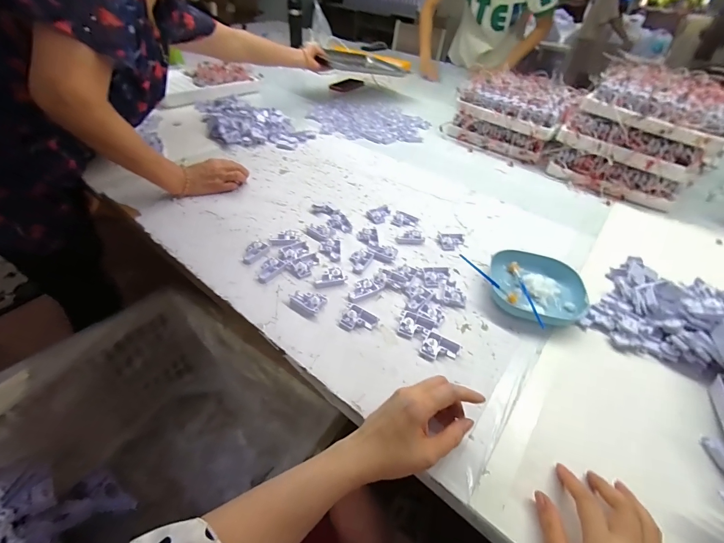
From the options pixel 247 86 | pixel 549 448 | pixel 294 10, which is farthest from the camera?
pixel 294 10

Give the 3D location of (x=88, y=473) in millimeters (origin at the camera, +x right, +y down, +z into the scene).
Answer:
(-738, 546, 902)

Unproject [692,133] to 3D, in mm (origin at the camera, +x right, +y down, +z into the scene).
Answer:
(660, -277, 669)

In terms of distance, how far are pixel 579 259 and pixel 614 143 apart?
356 millimetres

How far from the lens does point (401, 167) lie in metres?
0.851

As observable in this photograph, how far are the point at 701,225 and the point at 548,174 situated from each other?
0.327 metres

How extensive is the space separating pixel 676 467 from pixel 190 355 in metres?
1.091

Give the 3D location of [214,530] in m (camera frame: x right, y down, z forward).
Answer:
(-0.132, 0.231, 0.298)

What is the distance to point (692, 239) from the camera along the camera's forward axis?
0.714 meters

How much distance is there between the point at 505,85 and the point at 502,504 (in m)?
0.971

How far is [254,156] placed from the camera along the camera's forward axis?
0.836 metres

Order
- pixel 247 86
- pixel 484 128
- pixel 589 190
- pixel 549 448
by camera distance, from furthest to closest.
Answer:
pixel 247 86
pixel 484 128
pixel 589 190
pixel 549 448

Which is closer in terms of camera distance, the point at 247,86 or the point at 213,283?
the point at 213,283

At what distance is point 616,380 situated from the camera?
0.439 meters

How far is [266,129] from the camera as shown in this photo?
90.6 centimetres

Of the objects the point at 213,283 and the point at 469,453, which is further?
the point at 213,283

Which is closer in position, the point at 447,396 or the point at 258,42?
the point at 447,396

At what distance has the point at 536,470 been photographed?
34.8 centimetres

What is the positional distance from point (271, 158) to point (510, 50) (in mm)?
1388

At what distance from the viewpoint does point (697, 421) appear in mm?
393

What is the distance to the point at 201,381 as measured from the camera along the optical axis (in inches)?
41.91

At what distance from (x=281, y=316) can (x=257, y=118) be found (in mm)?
676

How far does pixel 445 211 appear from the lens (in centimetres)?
70.3
